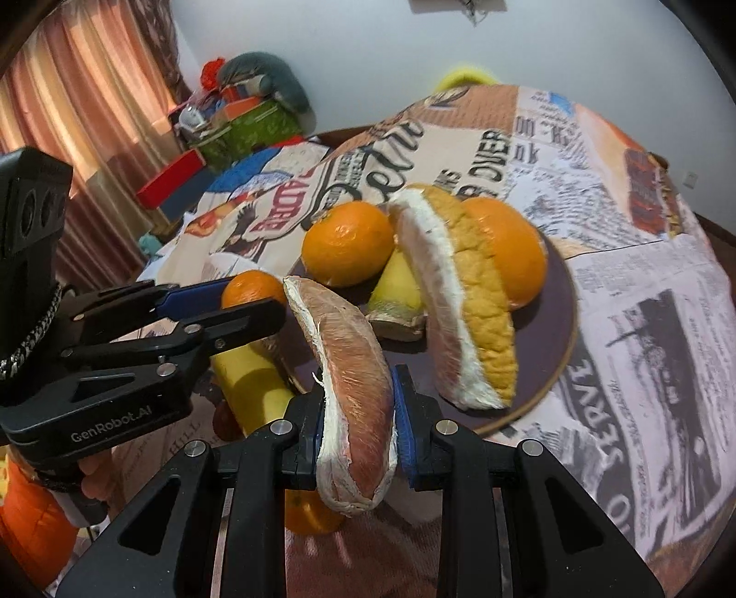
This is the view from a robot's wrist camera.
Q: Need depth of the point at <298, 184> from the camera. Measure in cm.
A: 31.5
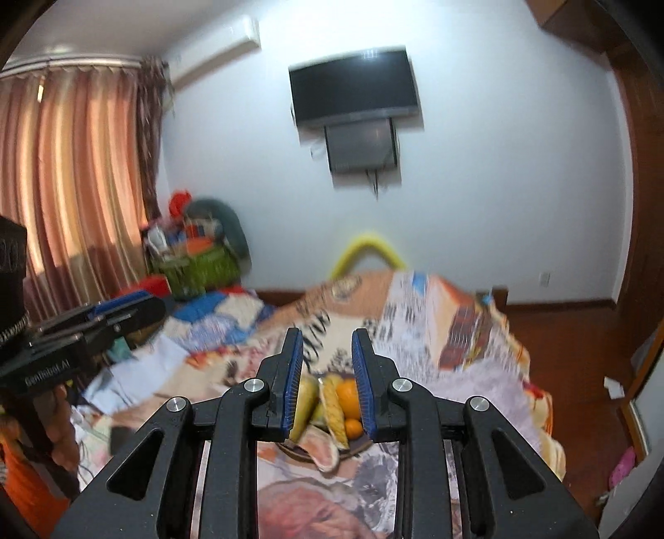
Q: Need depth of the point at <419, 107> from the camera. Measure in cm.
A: 117.4
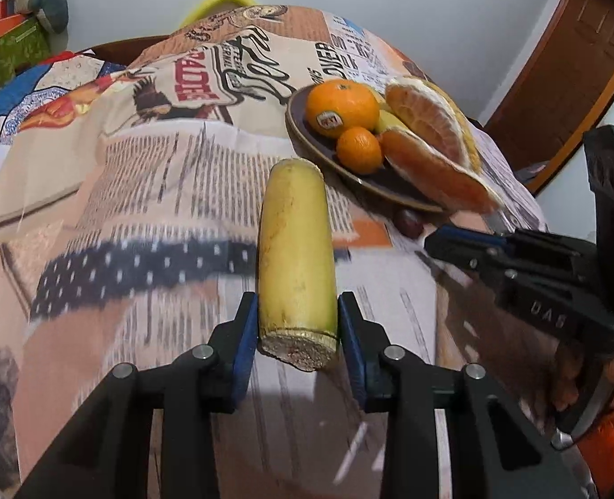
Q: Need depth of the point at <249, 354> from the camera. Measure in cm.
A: 9.3
